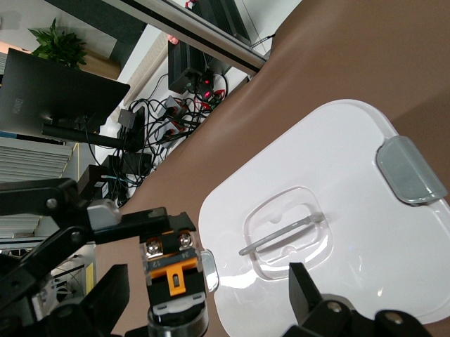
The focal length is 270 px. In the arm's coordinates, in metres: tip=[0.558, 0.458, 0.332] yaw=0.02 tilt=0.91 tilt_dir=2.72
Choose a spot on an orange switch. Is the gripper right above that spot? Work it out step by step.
Orange switch: at (170, 269)
Going straight down, the gripper lands at: (208, 268)
Offset right in the picture ≈ 0.006 m (as if seen from straight overhead; perspective puts the point's pixel left of the landing spot)
Offset up in the picture ≈ 0.002 m
Picture right, in the arm's axes = (cos(yaw), sin(yaw)) = (cos(0.02), sin(0.02)) = (1.000, 0.020)
Picture up, in the arm's axes = (-sin(yaw), cos(yaw)) = (-0.020, 1.000)
Move = offset right × picture right + offset up × picture up = 0.006 × (1.000, 0.020) + 0.002 × (-0.020, 1.000) = (0.006, 0.002) m
New position = tip + move = (0.558, 0.458) + (0.006, 0.002) = (0.564, 0.460) m
Length of the move = √(0.006² + 0.002²) = 0.006 m
Lined up (within 0.02 m)? 0.006 < 0.02, so yes
